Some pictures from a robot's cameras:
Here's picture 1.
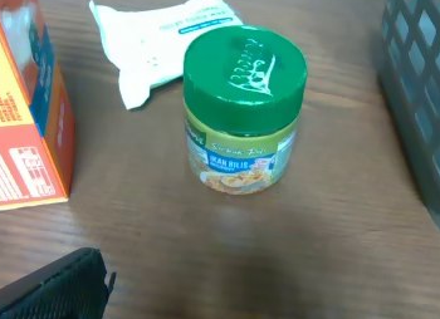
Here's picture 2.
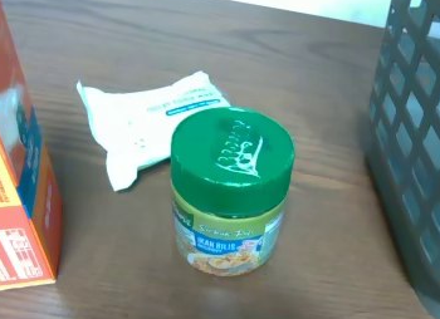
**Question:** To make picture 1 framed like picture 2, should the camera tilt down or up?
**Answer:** up

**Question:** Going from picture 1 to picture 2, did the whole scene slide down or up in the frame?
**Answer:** down

